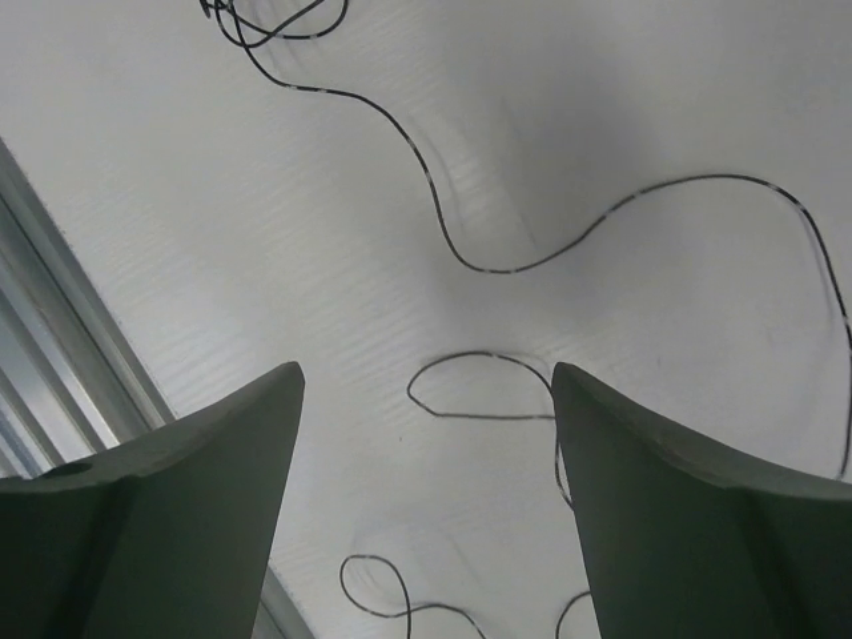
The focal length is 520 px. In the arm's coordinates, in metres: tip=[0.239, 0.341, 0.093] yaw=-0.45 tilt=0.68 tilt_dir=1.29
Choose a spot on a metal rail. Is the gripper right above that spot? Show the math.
Metal rail: pixel (53, 306)
Where the gripper would land: (450, 328)
Error right in the image ≈ -0.200 m
Error up in the image ≈ 0.005 m
Image right, in the arm's axes = (cos(yaw), sin(yaw)) = (cos(-0.45), sin(-0.45)) = (0.900, -0.435)
Image up, in the arm's axes = (-sin(yaw), cos(yaw)) = (0.435, 0.900)
Move = error right × image right + error up × image up = -0.200 × (0.900, -0.435) + 0.005 × (0.435, 0.900) = (-0.178, 0.092) m
Target = tip + move = (0.239, 0.341) + (-0.178, 0.092) = (0.061, 0.433) m
Length of the move = √((-0.178)² + 0.092²) = 0.200 m
Lined up (within 0.02 m)? 0.200 ≥ 0.02, so no
